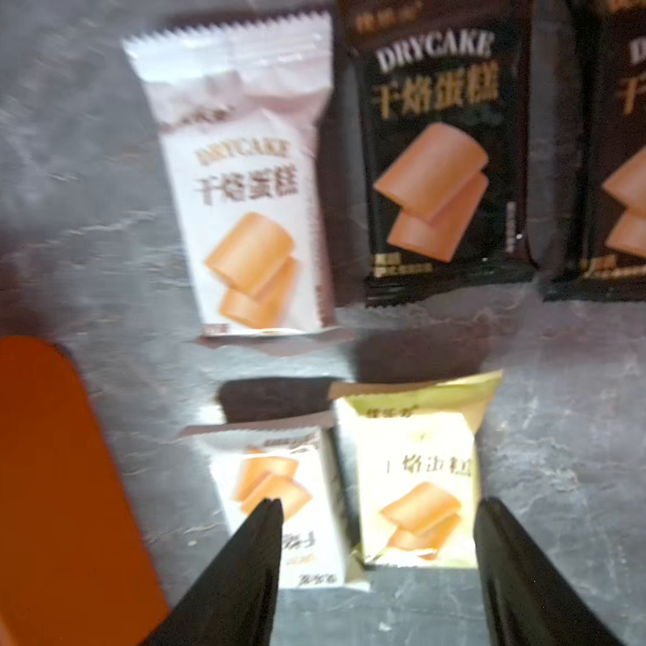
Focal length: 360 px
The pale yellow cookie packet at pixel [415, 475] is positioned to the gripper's right.
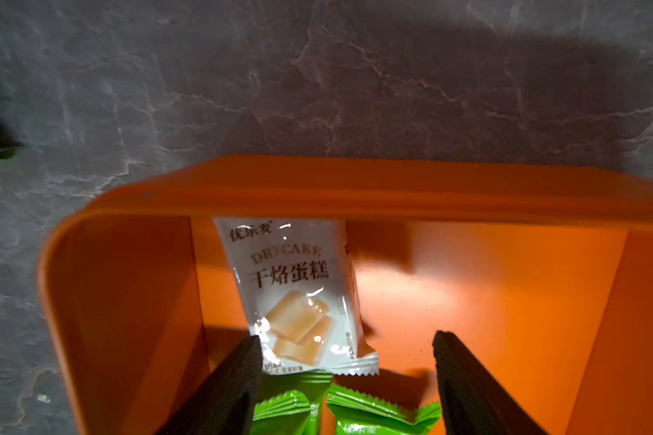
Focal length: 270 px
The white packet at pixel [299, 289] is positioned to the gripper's left.
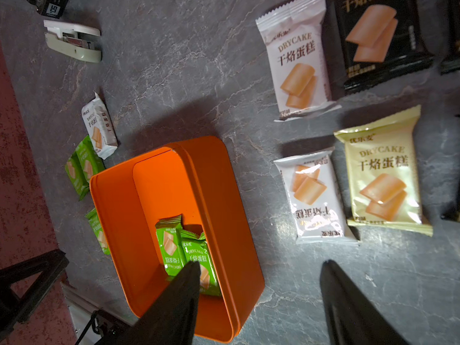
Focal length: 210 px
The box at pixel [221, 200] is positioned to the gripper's left.
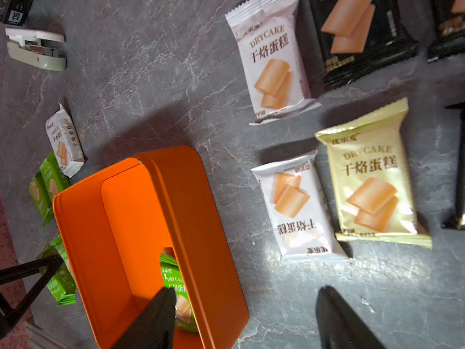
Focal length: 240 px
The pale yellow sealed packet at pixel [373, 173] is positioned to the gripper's right.
